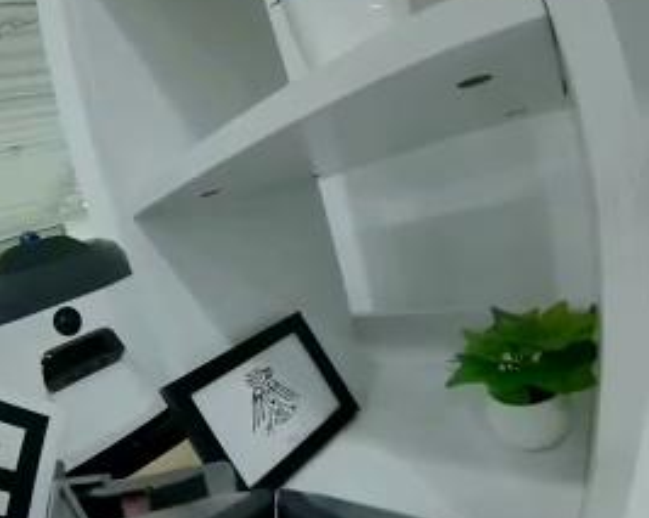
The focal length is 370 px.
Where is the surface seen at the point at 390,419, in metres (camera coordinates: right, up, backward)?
(0.062, -0.143, -0.312)

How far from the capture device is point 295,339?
12.88 inches

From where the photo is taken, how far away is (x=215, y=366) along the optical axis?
26.3 cm

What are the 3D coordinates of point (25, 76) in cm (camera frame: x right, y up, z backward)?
(-208.0, 141.0, -205.5)

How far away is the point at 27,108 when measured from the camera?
2.40 meters

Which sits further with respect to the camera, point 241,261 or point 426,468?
point 241,261

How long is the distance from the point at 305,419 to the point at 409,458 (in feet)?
0.30

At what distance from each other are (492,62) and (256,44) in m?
0.32

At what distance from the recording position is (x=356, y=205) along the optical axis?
0.51m

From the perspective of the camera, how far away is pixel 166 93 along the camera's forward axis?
27.7 centimetres

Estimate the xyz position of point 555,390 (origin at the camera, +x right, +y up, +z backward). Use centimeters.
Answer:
(14.8, -7.7, -20.6)

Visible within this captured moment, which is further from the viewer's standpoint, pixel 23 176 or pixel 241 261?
pixel 23 176

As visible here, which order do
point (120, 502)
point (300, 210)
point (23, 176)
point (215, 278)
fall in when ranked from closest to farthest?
point (120, 502)
point (215, 278)
point (300, 210)
point (23, 176)

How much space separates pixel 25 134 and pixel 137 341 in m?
3.44

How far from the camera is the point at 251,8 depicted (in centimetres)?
36.9

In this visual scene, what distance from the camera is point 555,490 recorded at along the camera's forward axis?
187 millimetres

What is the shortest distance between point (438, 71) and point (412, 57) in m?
0.02

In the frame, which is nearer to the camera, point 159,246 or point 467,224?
point 159,246

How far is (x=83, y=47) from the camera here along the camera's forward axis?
0.23 metres

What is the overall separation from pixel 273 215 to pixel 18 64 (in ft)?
9.34

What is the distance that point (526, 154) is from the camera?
1.200 ft

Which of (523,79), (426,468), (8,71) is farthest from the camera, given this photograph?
(8,71)

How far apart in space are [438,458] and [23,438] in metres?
0.26
